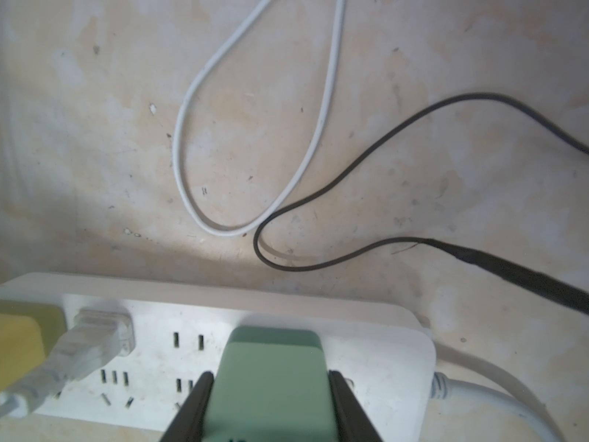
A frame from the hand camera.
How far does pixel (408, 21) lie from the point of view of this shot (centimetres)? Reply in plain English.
The estimated depth of pixel (408, 21) from the camera is 11 cm.

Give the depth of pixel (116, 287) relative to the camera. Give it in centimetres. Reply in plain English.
Relative to the camera, pixel (116, 287) sits at a depth of 12 cm.

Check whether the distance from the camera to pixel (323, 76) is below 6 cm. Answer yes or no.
No

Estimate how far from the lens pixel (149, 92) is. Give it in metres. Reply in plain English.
The camera is separated from pixel (149, 92) by 0.12 m.

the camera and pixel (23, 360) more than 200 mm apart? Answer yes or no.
No

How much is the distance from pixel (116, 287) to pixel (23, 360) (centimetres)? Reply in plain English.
Pixel (116, 287) and pixel (23, 360) are 4 cm apart.

